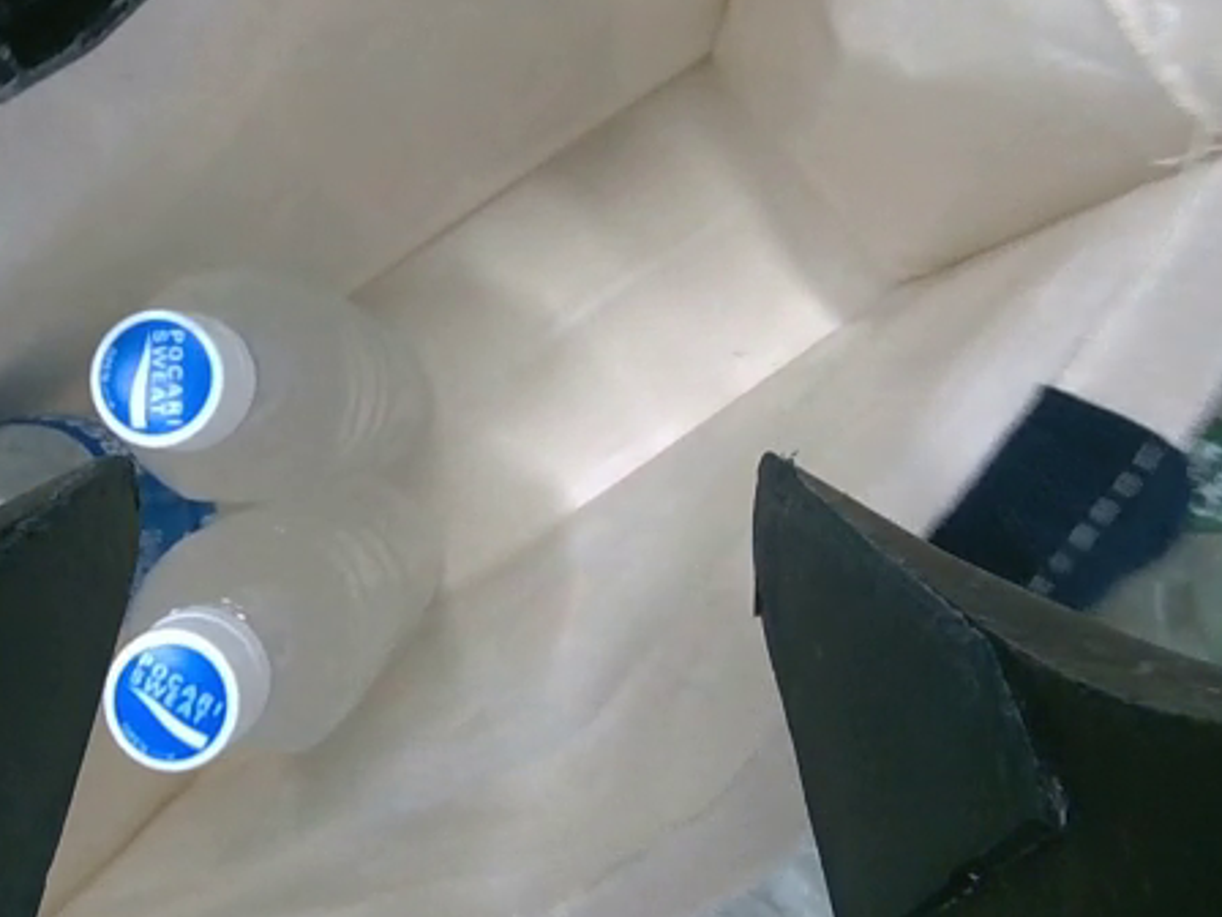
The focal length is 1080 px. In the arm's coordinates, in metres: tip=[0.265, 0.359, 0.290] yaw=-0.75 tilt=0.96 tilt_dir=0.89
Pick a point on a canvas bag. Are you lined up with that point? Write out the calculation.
Canvas bag: at (816, 80)
Spot straight below the gripper: (539, 455)
Error right in the picture ≈ 0.085 m
Error up in the picture ≈ 0.108 m
Picture right, in the arm's axes = (cos(yaw), sin(yaw)) = (cos(-0.75), sin(-0.75)) = (0.732, -0.682)
Picture up, in the arm's axes = (-sin(yaw), cos(yaw)) = (0.682, 0.732)
Move = error right × picture right + error up × picture up = 0.085 × (0.732, -0.682) + 0.108 × (0.682, 0.732) = (0.136, 0.021) m
Goal = tip + move = (0.265, 0.359) + (0.136, 0.021) = (0.401, 0.380) m
Length of the move = √(0.136² + 0.021²) = 0.138 m
Lined up (within 0.02 m)? 0.138 ≥ 0.02, so no
